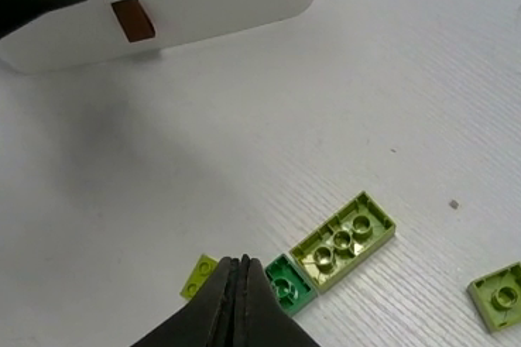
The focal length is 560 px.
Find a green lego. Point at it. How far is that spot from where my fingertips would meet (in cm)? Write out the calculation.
Where the fingertips would meet: pixel (240, 271), depth: about 14.9 cm
Green lego: pixel (507, 299), depth: about 33.6 cm
Ahead = object depth - fingertip depth = 33.6 - 14.9 = 18.7 cm
Right of the fingertips: about 15.5 cm
Down from the fingertips: about 3.8 cm
Distance = sqrt(ahead^2 + right^2 + down^2) = sqrt(18.7^2 + 15.5^2 + 3.8^2) = 24.6 cm
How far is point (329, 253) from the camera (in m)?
0.363
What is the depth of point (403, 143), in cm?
39.0
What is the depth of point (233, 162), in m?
0.411
